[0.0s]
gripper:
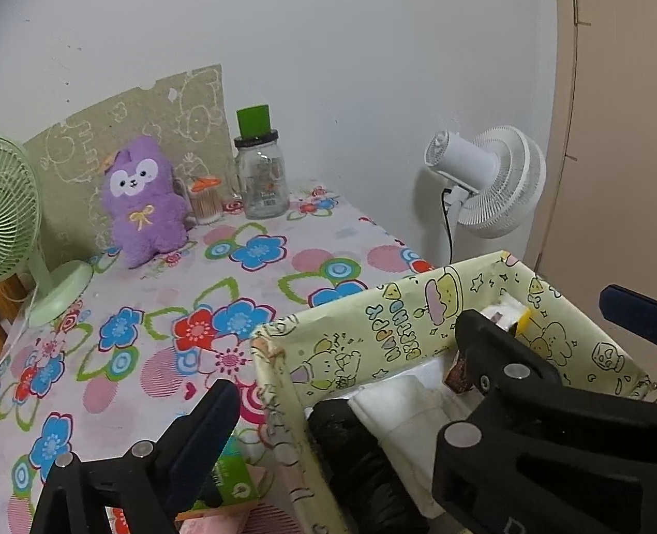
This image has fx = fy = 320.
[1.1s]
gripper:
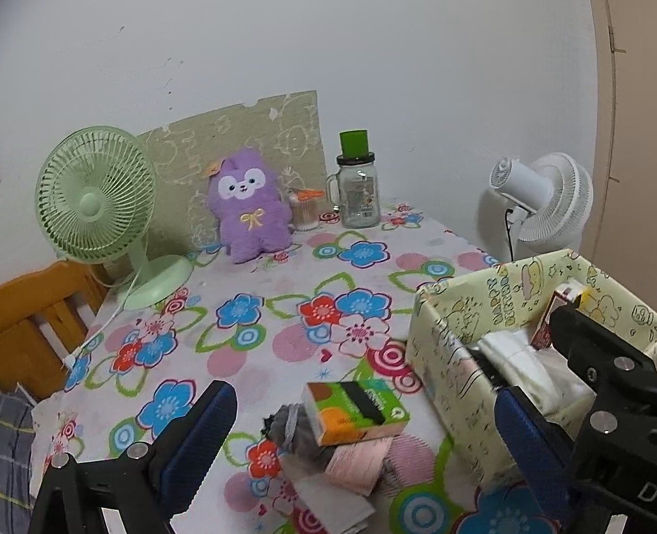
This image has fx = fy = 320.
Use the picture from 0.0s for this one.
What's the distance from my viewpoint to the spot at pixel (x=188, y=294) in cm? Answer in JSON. {"answer_cm": 37.7}
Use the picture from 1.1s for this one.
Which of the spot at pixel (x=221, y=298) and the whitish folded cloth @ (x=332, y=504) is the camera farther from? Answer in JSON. {"answer": "spot at pixel (x=221, y=298)"}
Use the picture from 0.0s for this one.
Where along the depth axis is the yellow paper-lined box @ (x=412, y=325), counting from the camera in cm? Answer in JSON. {"answer_cm": 21.1}
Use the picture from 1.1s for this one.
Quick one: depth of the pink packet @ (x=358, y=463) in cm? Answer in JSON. {"answer_cm": 20.9}
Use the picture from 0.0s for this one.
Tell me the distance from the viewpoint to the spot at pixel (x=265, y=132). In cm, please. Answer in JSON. {"answer_cm": 46.2}
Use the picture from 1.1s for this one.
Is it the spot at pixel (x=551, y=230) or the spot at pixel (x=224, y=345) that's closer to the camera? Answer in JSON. {"answer": "spot at pixel (x=224, y=345)"}
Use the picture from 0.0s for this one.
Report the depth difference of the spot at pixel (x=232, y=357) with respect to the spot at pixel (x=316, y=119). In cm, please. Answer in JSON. {"answer_cm": -33.1}
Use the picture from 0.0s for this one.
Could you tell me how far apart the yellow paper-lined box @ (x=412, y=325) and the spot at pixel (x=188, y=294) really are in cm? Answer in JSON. {"answer_cm": 28.8}
